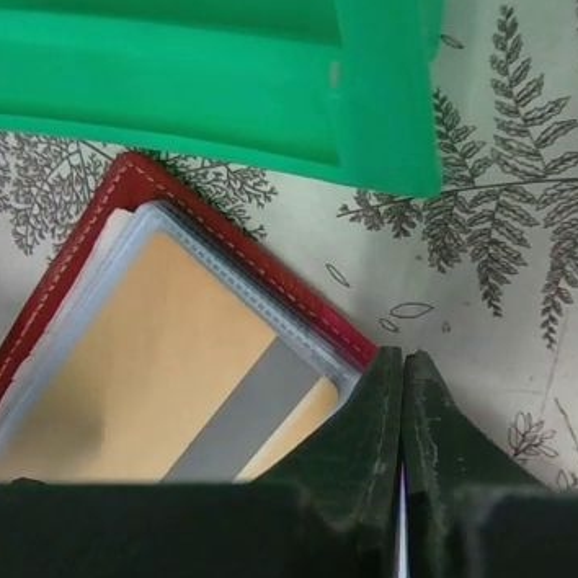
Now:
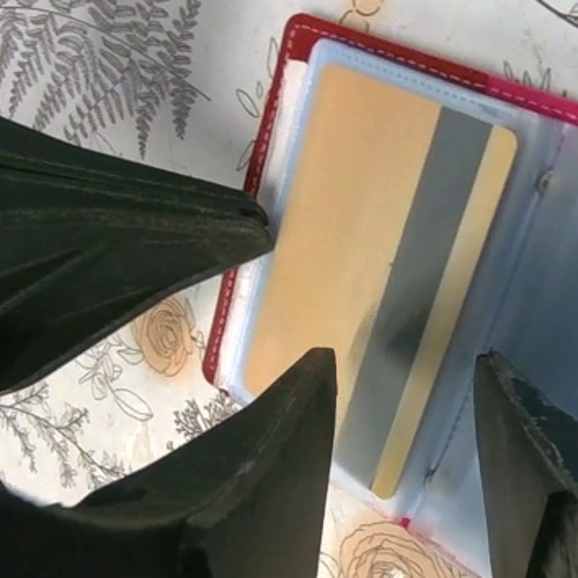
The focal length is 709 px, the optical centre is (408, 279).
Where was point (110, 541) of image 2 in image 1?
on the gripper
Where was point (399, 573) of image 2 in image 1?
out of view
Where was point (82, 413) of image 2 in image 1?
out of view
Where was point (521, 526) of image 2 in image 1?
on the gripper
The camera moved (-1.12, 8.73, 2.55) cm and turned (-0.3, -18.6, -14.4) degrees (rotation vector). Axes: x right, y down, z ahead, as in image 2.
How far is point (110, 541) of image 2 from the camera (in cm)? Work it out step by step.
Match in image 1: it moves with the camera, so can't triangulate
Depth by eye ~ 4.4 cm
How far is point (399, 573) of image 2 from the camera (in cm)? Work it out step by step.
Match in image 1: out of view, so can't triangulate
Depth by eye ~ 17.4 cm
